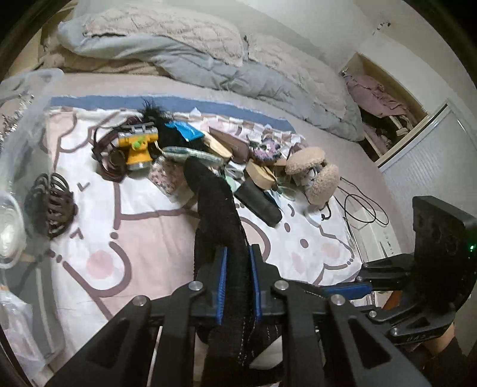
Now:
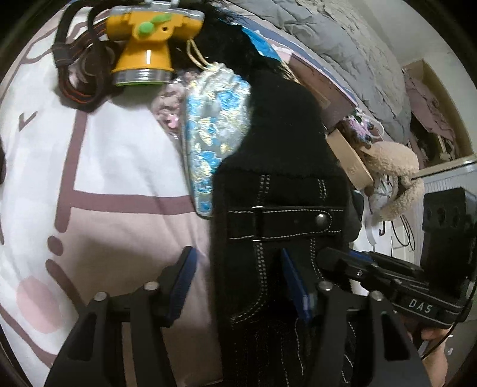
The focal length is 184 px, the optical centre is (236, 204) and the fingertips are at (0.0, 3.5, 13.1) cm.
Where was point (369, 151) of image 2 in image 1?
[280, 163]
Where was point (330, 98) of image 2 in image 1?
[235, 145]
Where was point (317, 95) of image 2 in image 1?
[230, 145]
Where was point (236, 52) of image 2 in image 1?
[176, 140]
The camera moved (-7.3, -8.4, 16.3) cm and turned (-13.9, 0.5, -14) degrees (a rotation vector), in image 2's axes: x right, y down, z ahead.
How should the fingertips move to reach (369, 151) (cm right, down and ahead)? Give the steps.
In image 1: (280, 163)
Lens distortion: too large to triangulate
Estimated depth ≈ 22.4 cm
Right of the camera ≈ 20.8 cm
Down from the camera ≈ -8.2 cm
From the fingertips = (right, down, depth) − fingertips = (20.8, -8.2, 22.4) − (0.0, 3.5, 13.1) = (20.8, -11.7, 9.3) cm
Would closing now pinch that exact spot? no
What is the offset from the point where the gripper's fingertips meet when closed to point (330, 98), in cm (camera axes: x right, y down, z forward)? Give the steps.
In image 1: (235, 145)
Lens distortion: too large to triangulate
Estimated depth ≈ 16.7 cm
Right of the camera ≈ 10.9 cm
Down from the camera ≈ -12.3 cm
From the fingertips = (right, down, depth) − fingertips = (10.9, -12.3, 16.7) − (0.0, 3.5, 13.1) = (10.9, -15.8, 3.6) cm
Would closing now pinch that exact spot? no
